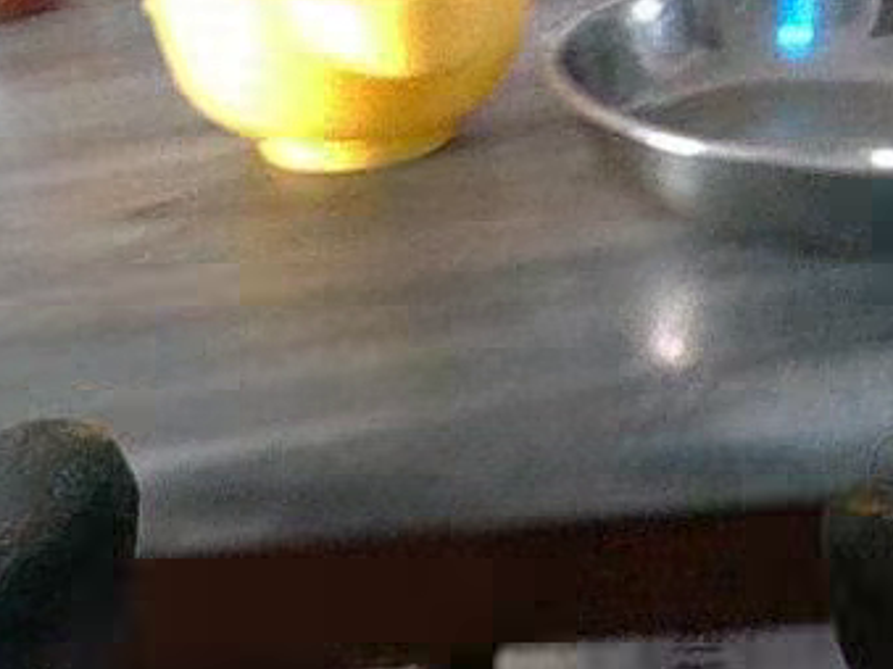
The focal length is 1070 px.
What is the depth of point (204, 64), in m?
0.27
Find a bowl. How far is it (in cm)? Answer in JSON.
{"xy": [338, 27], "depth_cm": 24.8}
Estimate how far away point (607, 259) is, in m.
0.25
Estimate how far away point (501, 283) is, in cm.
24.7
